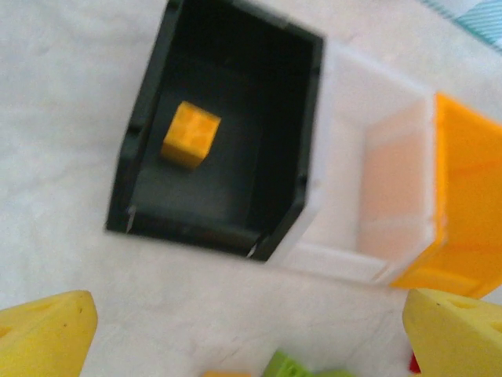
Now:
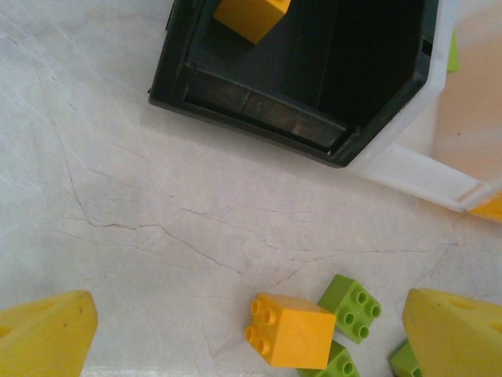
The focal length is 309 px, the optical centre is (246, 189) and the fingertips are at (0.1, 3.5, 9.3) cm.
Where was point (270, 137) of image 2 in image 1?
[200, 245]
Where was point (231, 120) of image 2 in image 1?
[168, 238]
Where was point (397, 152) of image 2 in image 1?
[305, 248]
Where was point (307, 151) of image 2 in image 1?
[232, 253]
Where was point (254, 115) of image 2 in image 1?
[184, 233]
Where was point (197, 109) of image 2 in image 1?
[141, 233]
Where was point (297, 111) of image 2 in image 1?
[214, 230]
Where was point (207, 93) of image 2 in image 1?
[147, 224]
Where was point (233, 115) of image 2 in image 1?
[169, 234]
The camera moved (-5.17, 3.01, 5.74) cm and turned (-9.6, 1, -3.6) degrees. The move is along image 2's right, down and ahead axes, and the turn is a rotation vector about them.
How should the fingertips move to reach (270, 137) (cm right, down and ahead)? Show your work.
Match in image 1: (200, 245)
Lens distortion: small
With the camera's turn undone = (200, 245) rotated by (9.6, -1, 3.6) degrees = (193, 190)
Disparity in x = 193 - 270 = -77 px
Pixels from centre = 193 - 246 = -53 px
Depth = (focal length × move right - pixels from centre × move ahead) / disparity = (309 × (-5.17) - (-53) × 5.74) / (-77) = (-1597.53 - (-304.22)) / (-77) = -1293.31 / (-77) = 16.8 cm
Right of the camera = (x - centre x) × depth / focal length = (270 - 246) × 16.8 / 309 = 1.3 cm
Down from the camera = (y - centre y) × depth / focal length = (137 - 189) × 16.8 / 309 = -2.8 cm
Offset = (right, down, depth) - fingertips = (1.3, -2.8, 16.8) - (0.1, 3.5, 9.3) = (1.2, -6.3, 7.5) cm
Would the fingertips close on that exact spot? no
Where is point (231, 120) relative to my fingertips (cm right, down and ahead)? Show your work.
Match in image 1: (168, 238)
Lens distortion: small
With the camera's turn undone = (168, 238) rotated by (9.6, -1, 3.6) degrees = (162, 181)
Disparity in x = 162 - 231 = -69 px
Pixels from centre = 162 - 246 = -84 px
Depth = (focal length × move right - pixels from centre × move ahead) / disparity = (309 × (-5.17) - (-84) × 5.74) / (-69) = (-1597.53 - (-482.16)) / (-69) = -1115.37 / (-69) = 16.2 cm
Right of the camera = (x - centre x) × depth / focal length = (231 - 246) × 16.2 / 309 = -0.8 cm
Down from the camera = (y - centre y) × depth / focal length = (120 - 189) × 16.2 / 309 = -3.6 cm
Offset = (right, down, depth) - fingertips = (-0.8, -3.6, 16.2) - (0.1, 3.5, 9.3) = (-0.9, -7.1, 6.9) cm
Would the fingertips close on that exact spot? no
